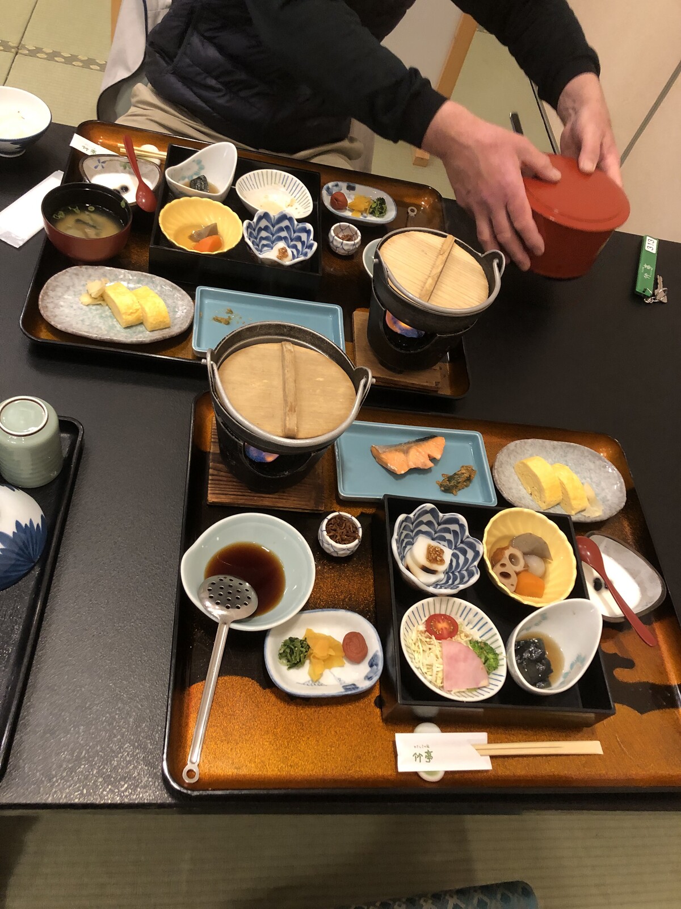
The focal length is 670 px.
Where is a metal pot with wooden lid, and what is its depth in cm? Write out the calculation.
Location: (281, 400)
Edge pixels: (251, 487), (305, 329)
Apparent size = √((305 − 251)² + (487 − 329)²) = 167 px
Physical size ≈ 16.0 cm
Depth = focal length × physical size ÷ apparent size = 670 × 16.0 ÷ 167 = 64.2 cm
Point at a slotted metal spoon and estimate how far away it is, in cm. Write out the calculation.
Location: (225, 613)
Edge pixels: (188, 782), (231, 576)
Apparent size = √((231 − 188)² + (782 − 576)²) = 210 px
Physical size ≈ 18.9 cm
Depth = focal length × physical size ÷ apparent size = 670 × 18.9 ÷ 210 = 60.3 cm
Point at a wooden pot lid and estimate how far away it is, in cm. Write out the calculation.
Location: (287, 388)
Edge pixels: (218, 370), (352, 407)
Apparent size = √((352 − 218)² + (407 − 370)²) = 139 px
Physical size ≈ 13.2 cm
Depth = focal length × physical size ÷ apparent size = 670 × 13.2 ÷ 139 = 63.6 cm
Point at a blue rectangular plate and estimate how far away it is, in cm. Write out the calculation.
Location: (412, 482)
Edge pixels: (336, 458), (490, 472)
Apparent size = √((490 − 336)² + (472 − 458)²) = 155 px
Physical size ≈ 17.5 cm
Depth = focal length × physical size ÷ apparent size = 670 × 17.5 ÷ 155 = 75.6 cm
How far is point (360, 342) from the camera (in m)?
0.83
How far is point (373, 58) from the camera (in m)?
0.81
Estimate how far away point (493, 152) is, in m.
0.82
